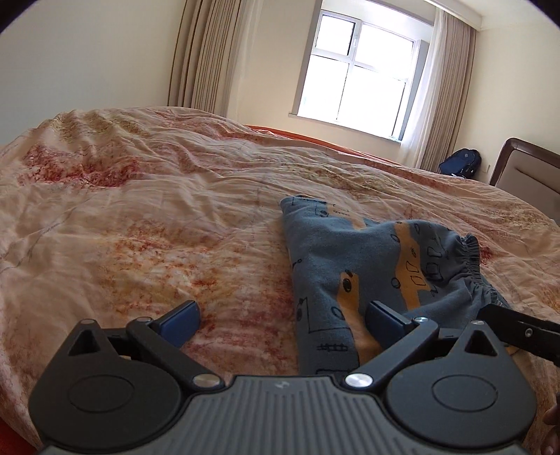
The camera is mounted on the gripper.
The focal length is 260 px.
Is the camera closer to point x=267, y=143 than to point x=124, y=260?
Nope
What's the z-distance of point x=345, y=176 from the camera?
Approx. 46.9 cm
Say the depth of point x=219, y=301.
Approx. 15.4 cm
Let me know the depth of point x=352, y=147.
Approx. 263.9 cm
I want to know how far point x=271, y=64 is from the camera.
Approx. 220.5 cm
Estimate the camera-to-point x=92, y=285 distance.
Approx. 13.4 cm
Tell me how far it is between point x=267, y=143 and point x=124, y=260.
Approx. 51.8 cm
